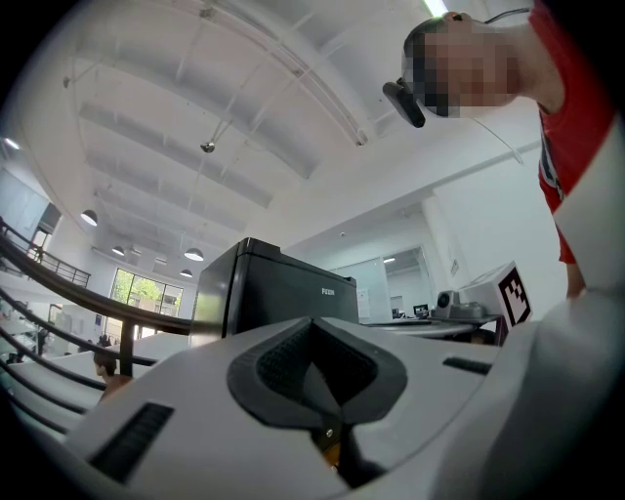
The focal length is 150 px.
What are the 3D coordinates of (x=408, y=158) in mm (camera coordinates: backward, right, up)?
(-1437, 1164, 1088)

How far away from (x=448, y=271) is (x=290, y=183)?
358.8 cm

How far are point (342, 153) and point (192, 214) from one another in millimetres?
4554

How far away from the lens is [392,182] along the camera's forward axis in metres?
1.52

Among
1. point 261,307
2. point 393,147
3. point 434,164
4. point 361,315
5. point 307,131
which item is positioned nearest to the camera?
point 261,307

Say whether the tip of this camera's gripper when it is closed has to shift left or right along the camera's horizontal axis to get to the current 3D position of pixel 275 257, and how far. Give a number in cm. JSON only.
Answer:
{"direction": "left", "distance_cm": 7.4}

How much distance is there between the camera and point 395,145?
161.8 centimetres

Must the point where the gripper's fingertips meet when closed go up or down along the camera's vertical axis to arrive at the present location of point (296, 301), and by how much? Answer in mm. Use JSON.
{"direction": "down", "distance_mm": 48}

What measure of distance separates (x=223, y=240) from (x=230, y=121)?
15.151ft

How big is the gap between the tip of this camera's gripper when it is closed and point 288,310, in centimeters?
16.0

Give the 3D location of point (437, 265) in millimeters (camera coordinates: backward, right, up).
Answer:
(-2491, 2555, -349)

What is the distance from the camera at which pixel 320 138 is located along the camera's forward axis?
223.8 cm

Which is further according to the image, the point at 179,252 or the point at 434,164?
the point at 179,252

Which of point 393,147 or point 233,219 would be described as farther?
point 233,219

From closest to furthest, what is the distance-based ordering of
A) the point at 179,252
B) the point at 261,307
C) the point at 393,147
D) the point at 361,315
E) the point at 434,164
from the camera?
the point at 261,307 → the point at 434,164 → the point at 393,147 → the point at 361,315 → the point at 179,252

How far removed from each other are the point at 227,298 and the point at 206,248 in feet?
22.07

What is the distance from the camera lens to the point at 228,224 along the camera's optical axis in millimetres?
4389

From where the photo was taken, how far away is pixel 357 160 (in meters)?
2.03

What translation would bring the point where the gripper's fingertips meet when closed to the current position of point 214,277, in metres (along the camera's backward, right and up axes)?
(-0.191, -0.235, -0.015)

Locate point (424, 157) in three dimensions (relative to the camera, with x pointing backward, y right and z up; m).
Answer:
(-1.296, 1.286, 1.045)

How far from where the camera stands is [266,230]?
3.45 m

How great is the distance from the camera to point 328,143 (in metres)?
2.31

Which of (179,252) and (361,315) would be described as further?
(179,252)

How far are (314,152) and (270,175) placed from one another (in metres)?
1.15

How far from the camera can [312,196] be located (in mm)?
2543

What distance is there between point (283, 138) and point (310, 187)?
1045 millimetres

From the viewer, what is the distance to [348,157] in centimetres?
221.7
